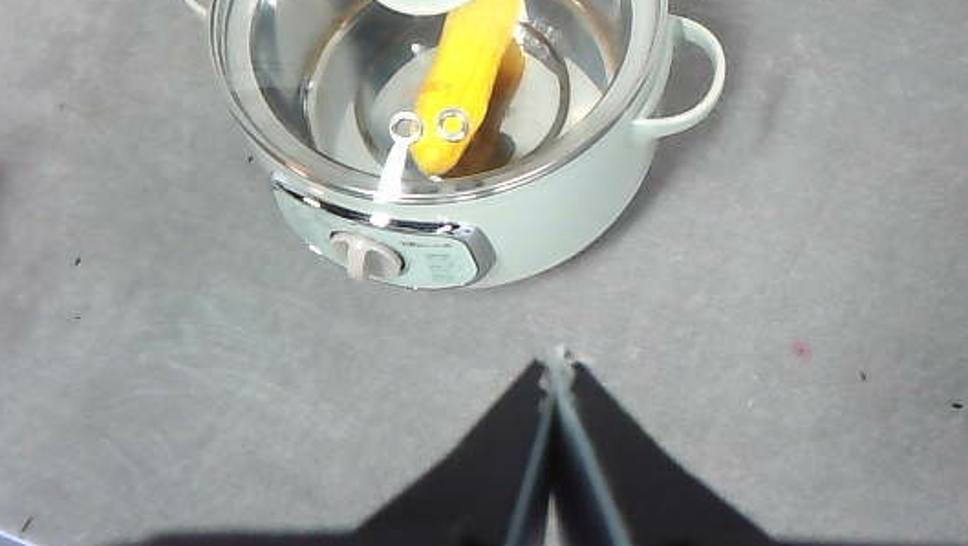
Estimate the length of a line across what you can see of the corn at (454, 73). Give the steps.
True size ≈ 3.8 cm
Edges: (432, 65), (494, 87)
Apparent size = √((494 − 432)² + (87 − 65)²) = 66 px
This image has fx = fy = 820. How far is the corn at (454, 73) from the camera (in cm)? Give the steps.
Distance = focal length × true size / apparent size = 820 × 3.8 / 66 = 47.2 cm
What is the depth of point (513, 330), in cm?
49.6
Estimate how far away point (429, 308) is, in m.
0.504
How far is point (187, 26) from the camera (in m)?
0.597
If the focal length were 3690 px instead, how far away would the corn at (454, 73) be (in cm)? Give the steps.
Distance = focal length × true size / apparent size = 3690 × 3.8 / 66 = 212.5 cm
